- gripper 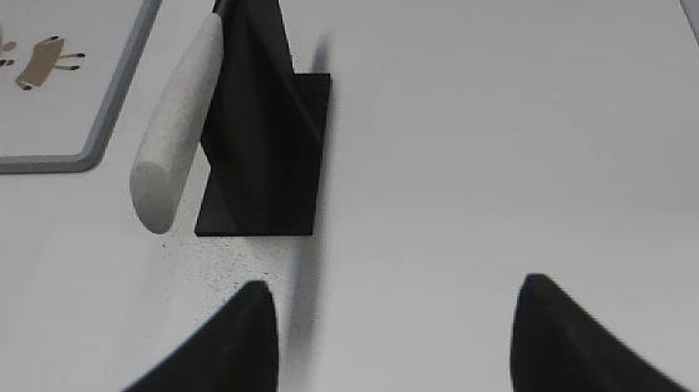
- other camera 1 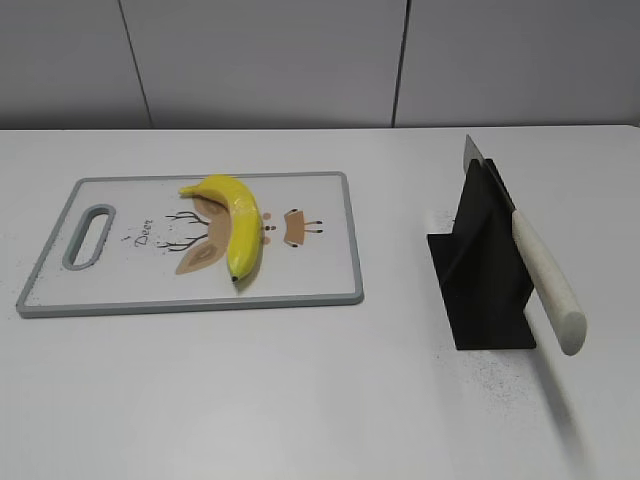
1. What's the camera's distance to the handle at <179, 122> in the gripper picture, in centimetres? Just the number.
27.4
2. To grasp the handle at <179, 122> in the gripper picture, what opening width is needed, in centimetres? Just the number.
2.3
